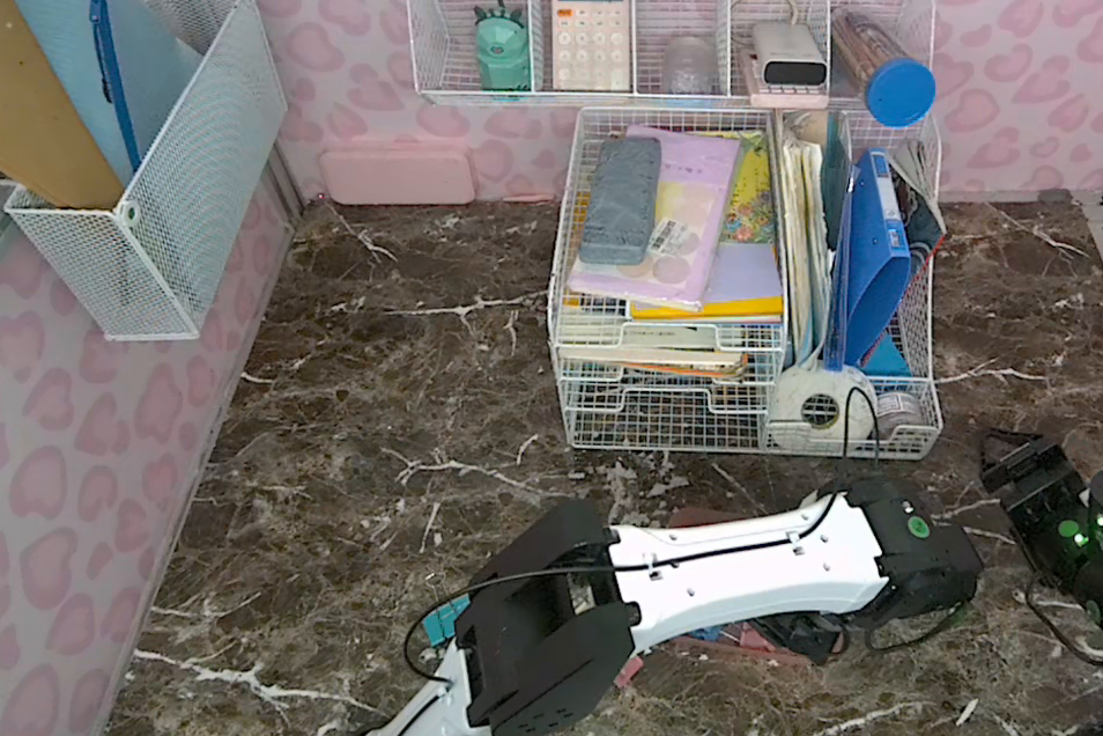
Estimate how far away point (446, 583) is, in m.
0.889
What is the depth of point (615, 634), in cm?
46.2
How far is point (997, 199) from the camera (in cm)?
124.2
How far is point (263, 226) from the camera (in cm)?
120.9
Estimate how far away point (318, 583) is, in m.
0.890
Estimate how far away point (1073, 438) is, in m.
0.989
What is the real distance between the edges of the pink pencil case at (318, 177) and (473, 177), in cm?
21.6
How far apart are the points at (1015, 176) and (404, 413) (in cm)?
89.8
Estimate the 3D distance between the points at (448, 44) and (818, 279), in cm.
52.3
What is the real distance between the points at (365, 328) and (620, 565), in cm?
71.1
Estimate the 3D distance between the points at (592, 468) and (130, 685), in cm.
48.9
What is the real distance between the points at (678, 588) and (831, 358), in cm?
47.0
